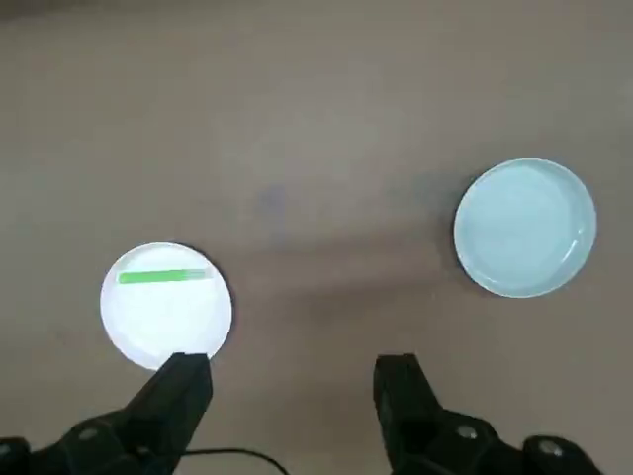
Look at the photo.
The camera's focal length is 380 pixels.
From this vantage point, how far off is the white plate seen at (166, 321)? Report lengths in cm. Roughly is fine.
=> 54 cm.
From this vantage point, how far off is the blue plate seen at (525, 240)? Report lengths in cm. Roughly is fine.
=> 51 cm.
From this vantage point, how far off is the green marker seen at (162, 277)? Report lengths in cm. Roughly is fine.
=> 53 cm.
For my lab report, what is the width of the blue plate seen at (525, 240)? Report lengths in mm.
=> 187 mm.
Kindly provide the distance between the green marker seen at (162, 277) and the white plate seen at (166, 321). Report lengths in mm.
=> 63 mm.
